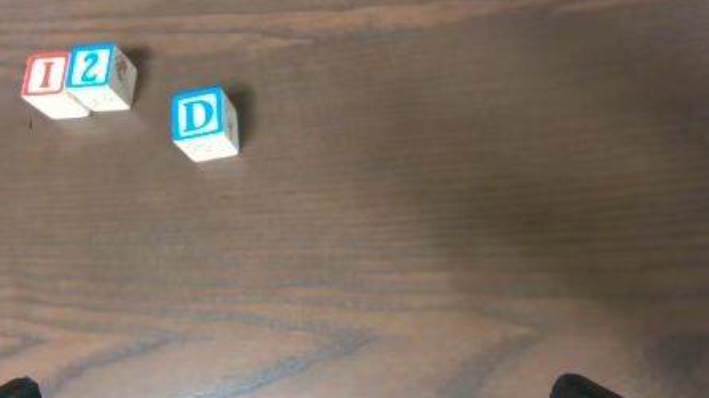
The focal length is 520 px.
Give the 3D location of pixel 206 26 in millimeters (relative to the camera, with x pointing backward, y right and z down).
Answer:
(-336, -98, -113)

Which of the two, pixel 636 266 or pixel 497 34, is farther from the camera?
pixel 497 34

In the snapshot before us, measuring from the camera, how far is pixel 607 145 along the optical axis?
287 millimetres

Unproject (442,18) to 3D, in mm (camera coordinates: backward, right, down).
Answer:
(-321, 50, -106)

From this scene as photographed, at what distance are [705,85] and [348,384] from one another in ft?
0.787

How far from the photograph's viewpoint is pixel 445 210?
284 mm

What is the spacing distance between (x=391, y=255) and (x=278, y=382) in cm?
9.0

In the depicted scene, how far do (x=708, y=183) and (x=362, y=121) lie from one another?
0.573 feet

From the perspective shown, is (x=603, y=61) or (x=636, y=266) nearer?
(x=636, y=266)

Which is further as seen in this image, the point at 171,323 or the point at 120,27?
the point at 120,27

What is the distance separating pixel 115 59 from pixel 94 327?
0.530ft

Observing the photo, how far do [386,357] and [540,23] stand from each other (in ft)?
0.678

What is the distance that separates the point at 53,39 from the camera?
13.66 inches

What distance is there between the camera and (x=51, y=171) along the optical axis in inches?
12.37

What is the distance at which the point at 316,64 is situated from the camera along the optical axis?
1.046 ft

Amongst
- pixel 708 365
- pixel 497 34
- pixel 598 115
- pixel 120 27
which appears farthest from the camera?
pixel 120 27

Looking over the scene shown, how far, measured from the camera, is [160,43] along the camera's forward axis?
1.103 feet

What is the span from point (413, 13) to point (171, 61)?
15.6cm

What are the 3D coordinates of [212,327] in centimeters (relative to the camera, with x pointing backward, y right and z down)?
(-27.4, -7.8, 7.1)

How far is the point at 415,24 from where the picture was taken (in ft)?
1.053

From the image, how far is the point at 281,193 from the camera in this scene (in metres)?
0.295

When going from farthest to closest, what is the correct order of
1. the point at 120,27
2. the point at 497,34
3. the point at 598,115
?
the point at 120,27, the point at 497,34, the point at 598,115

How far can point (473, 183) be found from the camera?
0.287 metres
